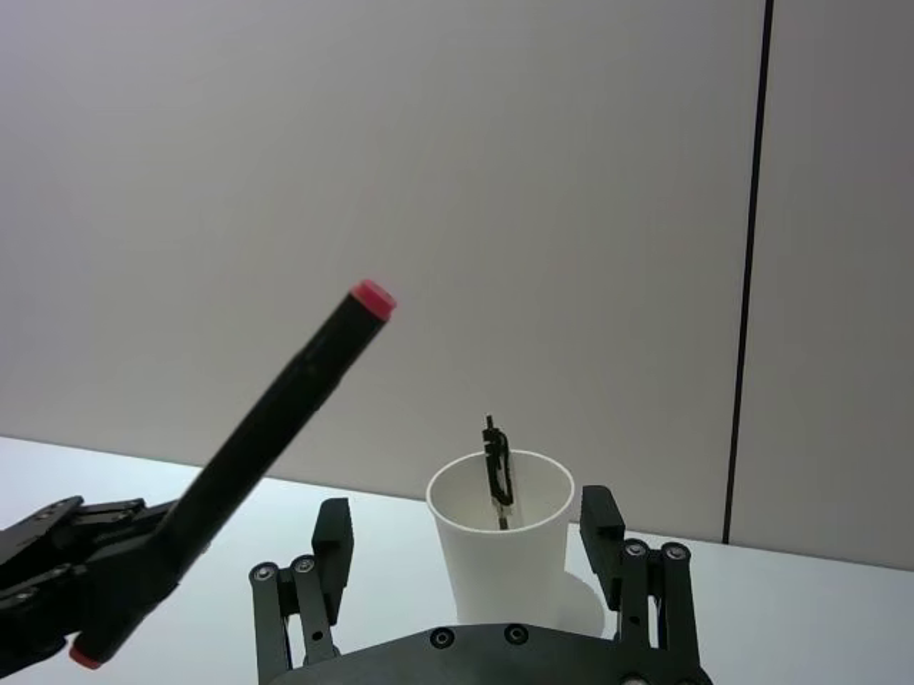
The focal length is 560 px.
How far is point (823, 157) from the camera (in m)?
0.321
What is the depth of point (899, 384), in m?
0.352
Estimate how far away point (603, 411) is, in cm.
43.2
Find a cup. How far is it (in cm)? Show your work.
Position in the image: (504, 550)
Opposite edges: (438, 533), (565, 540)
Apparent size = sqrt((565 - 438)**2 + (540 - 533)**2) = 127 px
Physical size ~ 7.1 cm
Distance = focal length * physical size / apparent size = 560 * 7.1 / 127 = 31.3 cm
